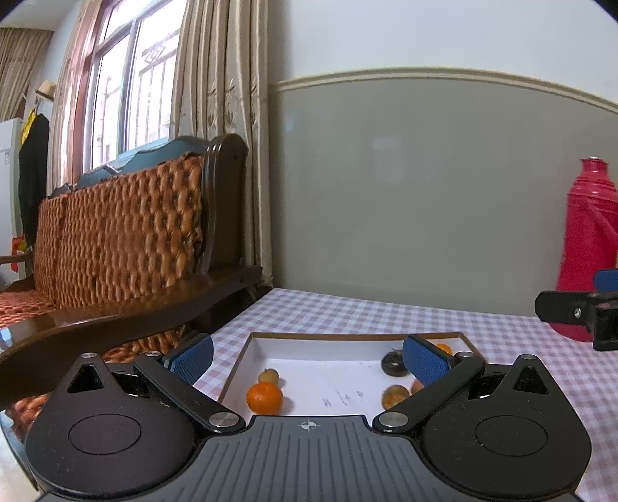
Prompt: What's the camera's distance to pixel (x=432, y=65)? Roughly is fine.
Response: 51 cm from the camera.

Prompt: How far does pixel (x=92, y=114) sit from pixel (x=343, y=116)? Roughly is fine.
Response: The distance is about 169 cm.

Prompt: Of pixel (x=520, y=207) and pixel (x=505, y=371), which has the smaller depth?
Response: Should be pixel (x=505, y=371).

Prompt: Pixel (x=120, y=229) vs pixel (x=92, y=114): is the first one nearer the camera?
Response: yes

